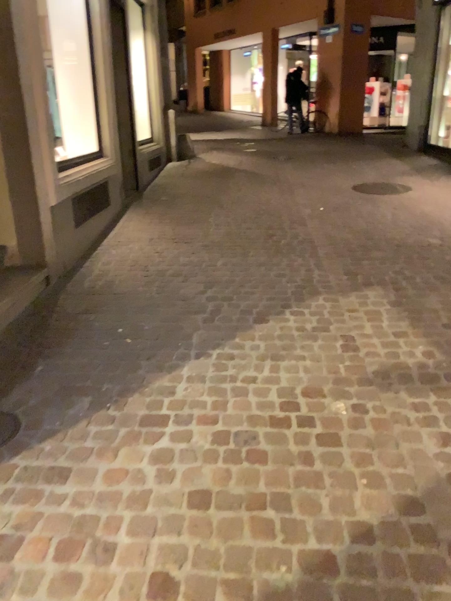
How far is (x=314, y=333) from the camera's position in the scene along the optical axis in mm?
2840

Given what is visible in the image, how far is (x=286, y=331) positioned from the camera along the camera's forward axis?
287 cm

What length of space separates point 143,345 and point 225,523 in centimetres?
129

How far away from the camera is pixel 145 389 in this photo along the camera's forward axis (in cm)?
235

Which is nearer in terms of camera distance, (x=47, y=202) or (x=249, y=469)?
(x=249, y=469)

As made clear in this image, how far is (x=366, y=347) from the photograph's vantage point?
2678mm

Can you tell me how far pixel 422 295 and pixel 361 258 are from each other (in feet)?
2.61

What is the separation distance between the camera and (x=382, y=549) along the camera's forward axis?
1531 millimetres

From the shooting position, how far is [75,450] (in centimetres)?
197

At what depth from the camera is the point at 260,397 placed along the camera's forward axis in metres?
2.29

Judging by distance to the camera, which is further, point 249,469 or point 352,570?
point 249,469

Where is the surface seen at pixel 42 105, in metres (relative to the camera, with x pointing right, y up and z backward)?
(-1.22, 1.26, -3.31)

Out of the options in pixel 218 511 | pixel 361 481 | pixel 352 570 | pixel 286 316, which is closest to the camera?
pixel 352 570

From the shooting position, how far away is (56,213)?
11.7 ft

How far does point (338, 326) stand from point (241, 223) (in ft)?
7.57

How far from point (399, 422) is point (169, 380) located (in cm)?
107

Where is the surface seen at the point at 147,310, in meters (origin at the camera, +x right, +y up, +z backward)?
(-0.49, -0.10, -3.15)

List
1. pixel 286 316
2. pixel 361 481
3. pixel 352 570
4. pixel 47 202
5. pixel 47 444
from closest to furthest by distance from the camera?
pixel 352 570 → pixel 361 481 → pixel 47 444 → pixel 286 316 → pixel 47 202

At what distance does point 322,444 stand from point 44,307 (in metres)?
2.01

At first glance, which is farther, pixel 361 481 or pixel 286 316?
pixel 286 316

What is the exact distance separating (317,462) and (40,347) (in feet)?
5.36

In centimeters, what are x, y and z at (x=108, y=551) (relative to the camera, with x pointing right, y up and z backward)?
(-36, -80, -154)

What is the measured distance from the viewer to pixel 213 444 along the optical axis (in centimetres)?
200
